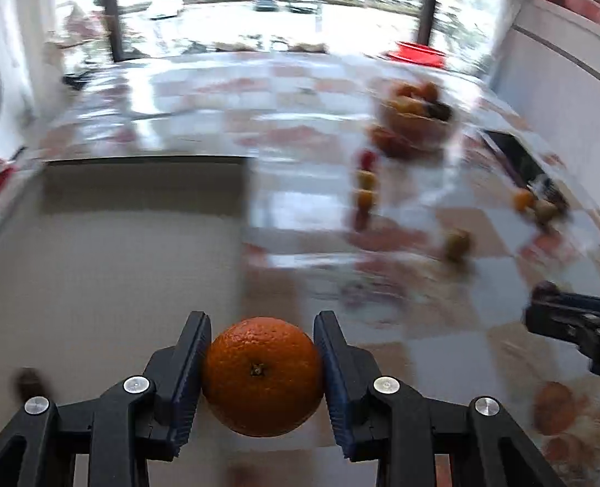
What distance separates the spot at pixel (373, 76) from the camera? It's roughly 53.5 centimetres from the lens.
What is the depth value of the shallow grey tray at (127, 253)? Estimated at 23.4 centimetres.
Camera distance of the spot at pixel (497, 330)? About 21.9 centimetres.
